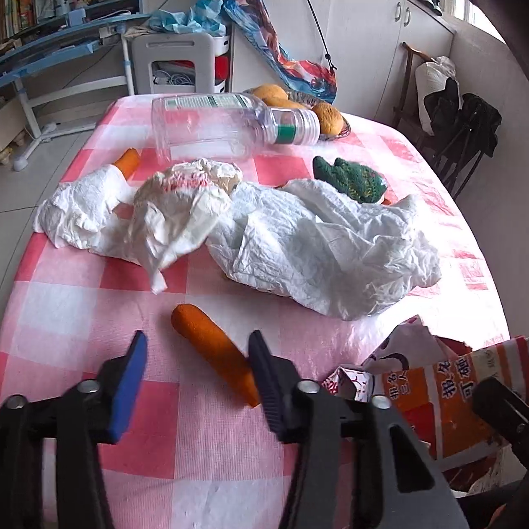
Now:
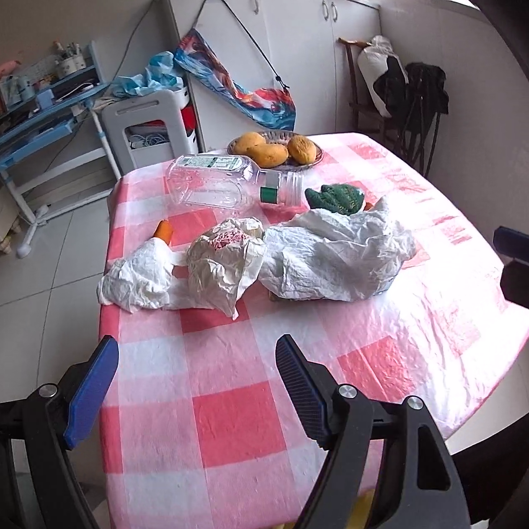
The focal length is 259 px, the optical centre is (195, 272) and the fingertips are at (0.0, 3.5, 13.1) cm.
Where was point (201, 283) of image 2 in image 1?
[131, 231]
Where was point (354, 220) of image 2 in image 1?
[365, 209]
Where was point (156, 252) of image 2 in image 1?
[104, 181]
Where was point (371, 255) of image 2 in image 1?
[375, 261]
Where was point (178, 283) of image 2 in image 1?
[117, 224]
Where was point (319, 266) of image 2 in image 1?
[297, 252]
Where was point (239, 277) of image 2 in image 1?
[175, 235]
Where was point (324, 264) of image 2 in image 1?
[305, 252]
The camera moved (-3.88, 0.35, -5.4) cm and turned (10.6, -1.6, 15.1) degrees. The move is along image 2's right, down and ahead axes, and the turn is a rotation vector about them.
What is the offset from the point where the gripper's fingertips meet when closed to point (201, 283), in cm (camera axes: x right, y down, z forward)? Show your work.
Match in image 1: (131, 231)
Lens distortion: small
Corrected for the turn = (131, 231) rotated by (-10.6, 1.6, -15.1) degrees = (137, 296)
Parallax in x = 137 - 201 = -64 px
Pixels from centre = 137 - 195 = -58 px
Depth = (focal length * move right - pixels from centre * move ahead) / parallax = (259 * (-3.88) - (-58) * (-5.4)) / (-64) = (-1004.92 - 313.2) / (-64) = -1318.12 / (-64) = 20.6 cm
Right of the camera = (x - centre x) * depth / focal length = (201 - 195) * 20.6 / 259 = 0.5 cm
Down from the camera = (y - centre y) * depth / focal length = (283 - 272) * 20.6 / 259 = 0.9 cm
From the fingertips = (right, down, depth) - fingertips = (0.5, 0.9, 20.6) - (0.0, 3.5, 13.1) = (0.5, -2.6, 7.5) cm
Would closing now pinch that exact spot? no
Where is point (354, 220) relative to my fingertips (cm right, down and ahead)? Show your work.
Match in image 1: (365, 209)
Lens distortion: too large to triangulate
Depth ~ 17.2 cm
Right of the camera ~ 12.4 cm
Down from the camera ~ -4.0 cm
From the fingertips = (right, down, depth) - fingertips = (12.4, -4.0, 17.2) - (0.0, 3.5, 13.1) = (12.4, -7.5, 4.1) cm
Would closing now pinch that exact spot? no
